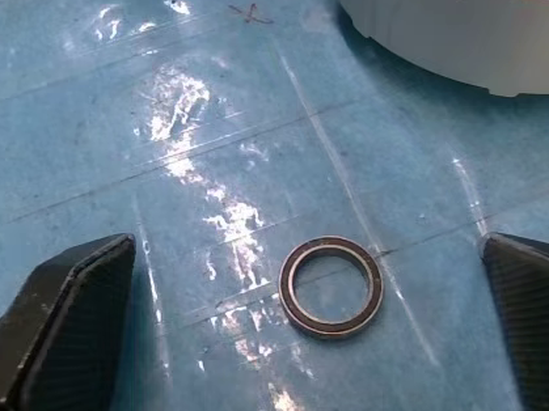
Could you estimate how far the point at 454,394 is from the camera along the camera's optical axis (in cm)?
9.2

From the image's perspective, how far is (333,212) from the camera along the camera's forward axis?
0.109 meters

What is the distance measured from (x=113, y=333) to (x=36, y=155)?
0.057 m

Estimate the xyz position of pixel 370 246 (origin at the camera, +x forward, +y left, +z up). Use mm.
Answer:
(105, -19, -8)

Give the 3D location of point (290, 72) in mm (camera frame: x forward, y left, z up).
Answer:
(127, -4, 33)

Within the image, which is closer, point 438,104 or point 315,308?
point 315,308

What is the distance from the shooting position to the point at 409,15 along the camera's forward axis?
0.109 meters

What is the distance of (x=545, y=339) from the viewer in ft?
0.263

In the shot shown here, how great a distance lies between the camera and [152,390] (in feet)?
0.307

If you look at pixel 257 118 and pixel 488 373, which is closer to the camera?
pixel 488 373

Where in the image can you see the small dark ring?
(332, 284)

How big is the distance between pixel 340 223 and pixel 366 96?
34mm

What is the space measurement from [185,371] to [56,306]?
0.034 m

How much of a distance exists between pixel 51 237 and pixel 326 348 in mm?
62

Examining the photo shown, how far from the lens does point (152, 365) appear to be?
0.314ft

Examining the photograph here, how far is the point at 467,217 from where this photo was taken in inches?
4.24

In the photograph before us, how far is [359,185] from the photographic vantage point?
0.112m

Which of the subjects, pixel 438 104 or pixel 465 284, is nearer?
pixel 465 284
